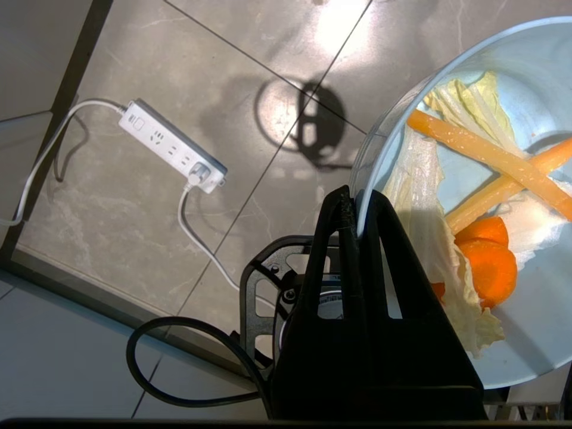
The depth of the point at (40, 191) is 85.0 centimeters.
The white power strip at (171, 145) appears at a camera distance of 75.9 centimeters.
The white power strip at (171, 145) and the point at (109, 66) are 17.6 centimeters apart.
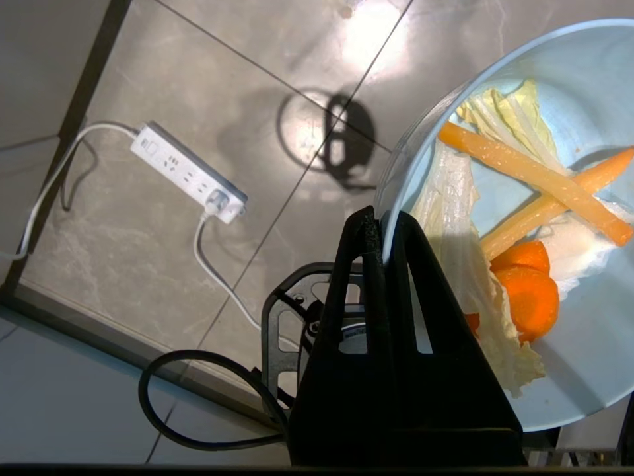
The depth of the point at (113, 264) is 87.8 centimeters.
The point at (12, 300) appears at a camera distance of 91.1 centimeters.
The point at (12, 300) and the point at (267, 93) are 67.5 centimeters apart.
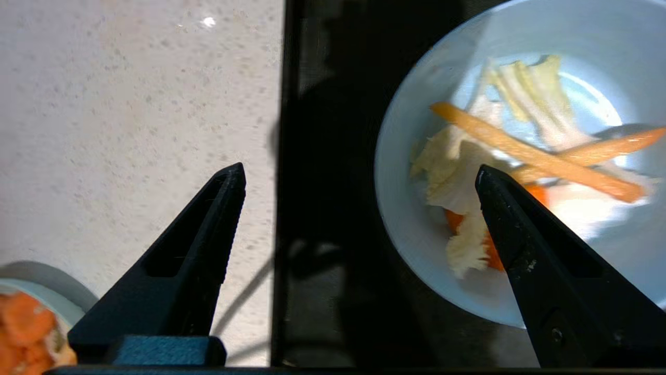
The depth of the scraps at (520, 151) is 14.6 centimeters.
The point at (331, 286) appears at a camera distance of 21.0 centimeters.
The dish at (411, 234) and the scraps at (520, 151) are 5.9 centimeters apart.
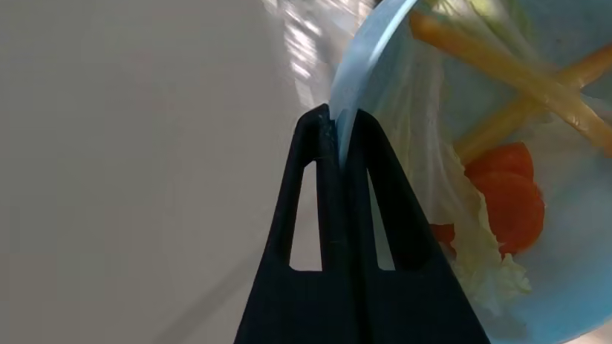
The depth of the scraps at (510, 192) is 15.4 centimeters.
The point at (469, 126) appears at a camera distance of 15.9 centimeters.
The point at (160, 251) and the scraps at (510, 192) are 25.1 centimeters apart.
